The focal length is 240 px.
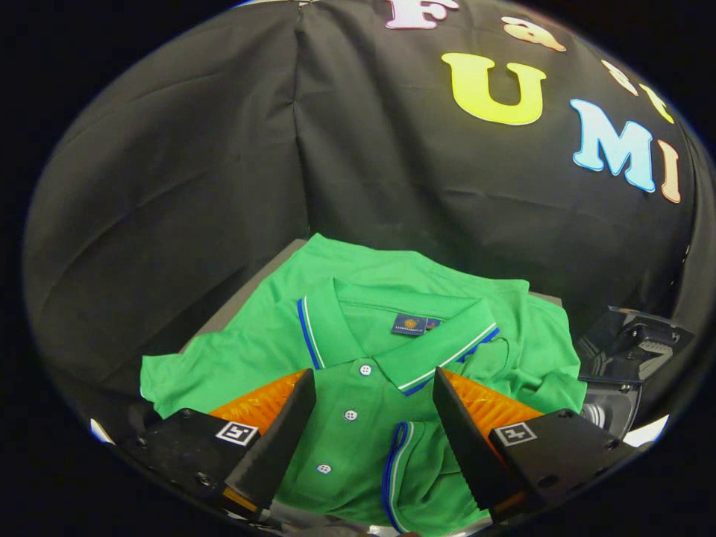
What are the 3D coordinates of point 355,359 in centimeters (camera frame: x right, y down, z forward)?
(-0.3, 8.6, 18.9)

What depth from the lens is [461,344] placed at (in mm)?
180

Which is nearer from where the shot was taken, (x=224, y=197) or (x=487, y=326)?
(x=487, y=326)

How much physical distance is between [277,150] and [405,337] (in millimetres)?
727

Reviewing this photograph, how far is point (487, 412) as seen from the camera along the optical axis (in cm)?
7.9

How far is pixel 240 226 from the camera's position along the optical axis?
2.244ft

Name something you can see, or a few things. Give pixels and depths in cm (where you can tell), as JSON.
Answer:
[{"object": "green polo shirt", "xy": [374, 350], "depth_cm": 20.3}, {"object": "washing machine", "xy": [632, 347]}]

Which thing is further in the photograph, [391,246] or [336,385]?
[391,246]

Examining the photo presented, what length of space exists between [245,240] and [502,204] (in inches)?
32.40

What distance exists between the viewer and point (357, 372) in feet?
0.584

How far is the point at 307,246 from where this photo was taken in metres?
0.348

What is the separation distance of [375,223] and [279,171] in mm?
388

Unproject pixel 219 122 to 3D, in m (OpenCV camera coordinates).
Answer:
(-0.404, -0.472, 0.480)

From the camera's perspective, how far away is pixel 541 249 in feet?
2.198

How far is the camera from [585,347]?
74.2cm

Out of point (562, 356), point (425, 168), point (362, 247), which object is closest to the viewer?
point (562, 356)

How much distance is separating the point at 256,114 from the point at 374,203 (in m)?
0.529

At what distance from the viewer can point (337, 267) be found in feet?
1.016
